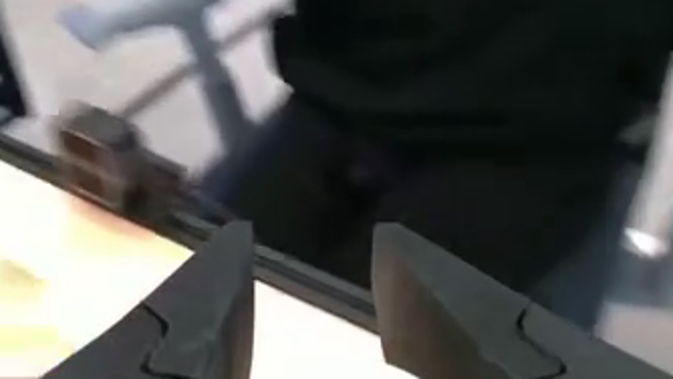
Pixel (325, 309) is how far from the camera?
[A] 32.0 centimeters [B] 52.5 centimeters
A
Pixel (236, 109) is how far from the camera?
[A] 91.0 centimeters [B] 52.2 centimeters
A
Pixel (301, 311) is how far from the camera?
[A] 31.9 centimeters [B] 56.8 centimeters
A
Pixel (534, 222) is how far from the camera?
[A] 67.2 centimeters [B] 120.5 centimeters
A
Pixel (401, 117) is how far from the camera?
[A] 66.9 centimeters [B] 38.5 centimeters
A
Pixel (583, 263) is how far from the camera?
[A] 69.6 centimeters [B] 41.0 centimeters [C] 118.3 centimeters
A
